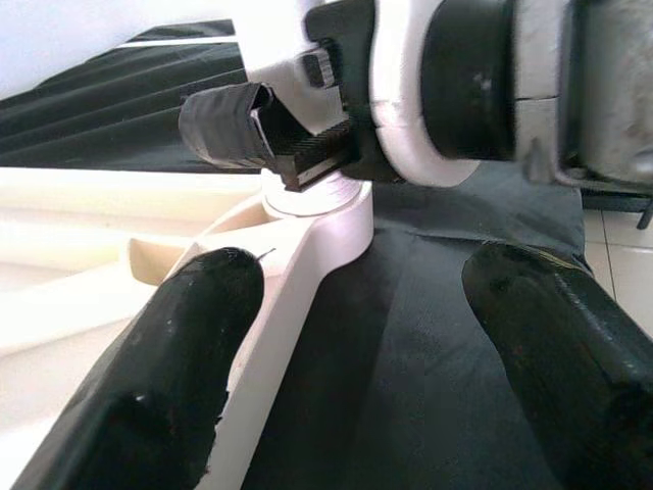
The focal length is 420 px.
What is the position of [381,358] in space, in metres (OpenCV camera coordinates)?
(0.024, 0.053, 0.196)

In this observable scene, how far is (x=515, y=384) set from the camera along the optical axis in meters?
0.079

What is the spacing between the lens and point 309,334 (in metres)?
0.214

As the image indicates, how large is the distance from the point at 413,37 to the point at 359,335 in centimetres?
14.8

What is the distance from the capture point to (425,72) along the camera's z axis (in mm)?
96

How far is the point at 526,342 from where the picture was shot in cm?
7.4

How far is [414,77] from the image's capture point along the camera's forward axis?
0.318 ft

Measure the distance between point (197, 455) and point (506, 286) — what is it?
0.064 m

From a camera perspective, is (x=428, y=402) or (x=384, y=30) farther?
(x=428, y=402)

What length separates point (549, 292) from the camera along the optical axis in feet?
0.232

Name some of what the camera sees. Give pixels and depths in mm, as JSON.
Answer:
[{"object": "black cloth", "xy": [408, 338], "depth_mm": 202}]

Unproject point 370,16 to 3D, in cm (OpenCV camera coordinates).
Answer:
(1.0, -5.4, 9.6)

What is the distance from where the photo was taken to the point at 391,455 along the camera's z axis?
162 mm

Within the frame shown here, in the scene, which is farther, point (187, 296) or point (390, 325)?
point (390, 325)

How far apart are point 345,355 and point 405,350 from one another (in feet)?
0.095

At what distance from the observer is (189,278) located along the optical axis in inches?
3.08

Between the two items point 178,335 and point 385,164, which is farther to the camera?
point 385,164
